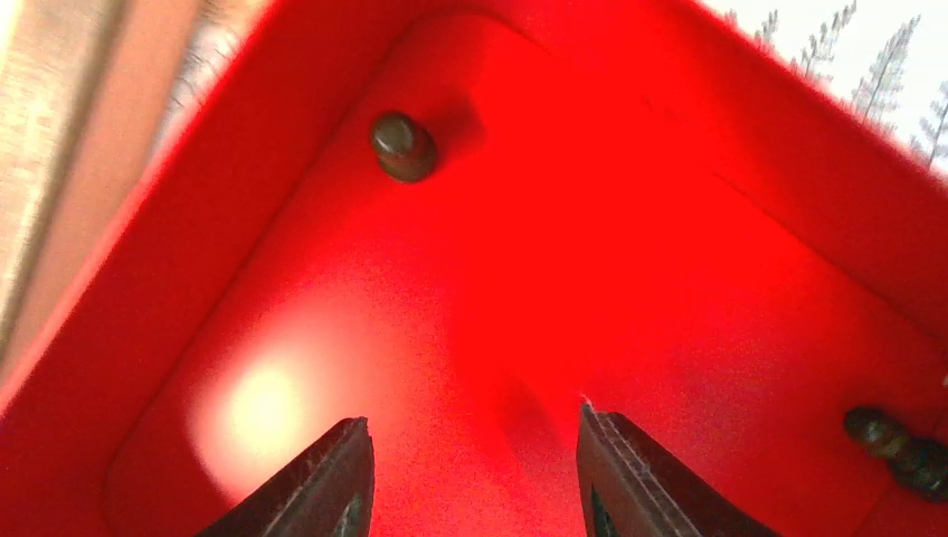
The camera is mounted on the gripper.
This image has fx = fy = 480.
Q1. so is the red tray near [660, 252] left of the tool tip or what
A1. No.

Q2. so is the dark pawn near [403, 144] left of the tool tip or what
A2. Yes.

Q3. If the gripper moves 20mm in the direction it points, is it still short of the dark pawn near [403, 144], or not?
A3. Yes.

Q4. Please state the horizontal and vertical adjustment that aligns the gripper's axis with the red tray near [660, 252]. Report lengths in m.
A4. Right: 0.047m; up: 0.020m.

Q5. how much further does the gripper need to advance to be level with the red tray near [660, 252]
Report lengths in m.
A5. 0.051m.

